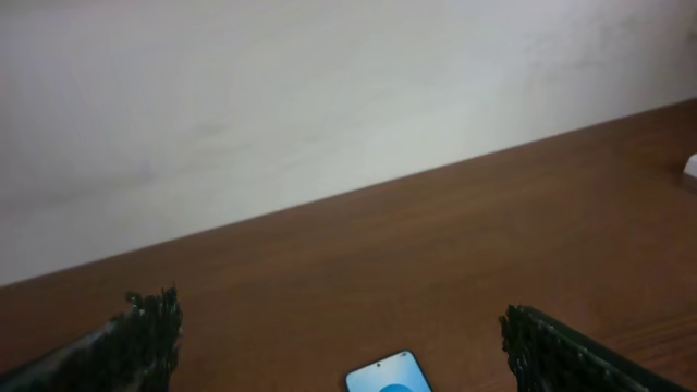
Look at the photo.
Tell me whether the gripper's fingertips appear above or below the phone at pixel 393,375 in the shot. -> Above
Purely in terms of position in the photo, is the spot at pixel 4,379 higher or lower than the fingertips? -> Lower
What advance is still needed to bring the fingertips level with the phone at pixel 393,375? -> 16.3 cm
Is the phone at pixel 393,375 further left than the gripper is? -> Nope
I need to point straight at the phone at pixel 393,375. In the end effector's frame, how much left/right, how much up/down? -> 4.4 cm right, then 23.8 cm down
